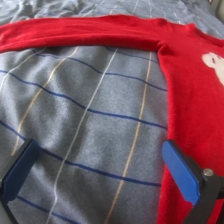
The estimated depth of the grey checked bed at (x=56, y=92) from the camera is 0.130 meters.
The distance from the camera to the spot at (x=183, y=106) is 0.142 meters.
The camera sees the spot at (x=33, y=183) at a depth of 0.095 meters.
The distance from the grey checked bed at (x=56, y=92) to the spot at (x=154, y=154) is 0.102 meters.
The camera's distance to the spot at (x=99, y=2) comes out to 0.338 meters.
Measured from the camera, the spot at (x=154, y=154) is 0.117 meters away.
From where the picture was taken, the spot at (x=57, y=114) is about 0.120 meters away.
The distance between the lens and the spot at (x=147, y=209) is 0.099 meters.
